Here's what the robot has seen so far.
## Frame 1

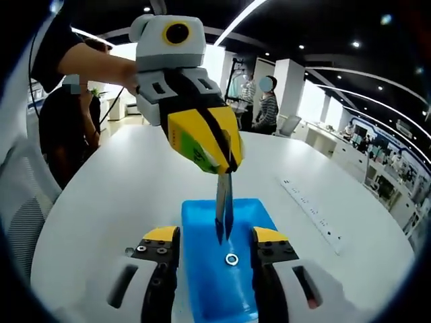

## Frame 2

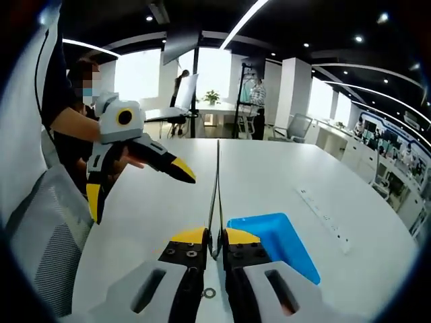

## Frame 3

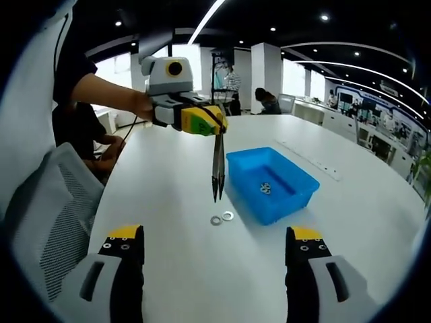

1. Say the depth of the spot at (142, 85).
Approx. 336.7 cm.
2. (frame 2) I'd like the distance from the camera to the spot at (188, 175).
Approx. 21.4 cm.
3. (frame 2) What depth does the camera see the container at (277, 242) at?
Approx. 23.9 cm.
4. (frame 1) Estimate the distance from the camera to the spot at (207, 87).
Approx. 12.2 cm.
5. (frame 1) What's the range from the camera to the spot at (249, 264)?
Approx. 16.1 cm.
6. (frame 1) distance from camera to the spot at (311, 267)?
Approx. 4.4 cm.
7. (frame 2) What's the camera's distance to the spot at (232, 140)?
Approx. 77.8 cm.
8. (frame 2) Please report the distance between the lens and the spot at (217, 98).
Approx. 299.1 cm.
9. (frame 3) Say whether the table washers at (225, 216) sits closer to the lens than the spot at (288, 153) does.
Yes.
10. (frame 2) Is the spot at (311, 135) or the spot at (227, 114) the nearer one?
The spot at (227, 114).
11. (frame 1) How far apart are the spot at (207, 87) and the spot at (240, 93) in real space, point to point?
Approx. 190.6 cm.
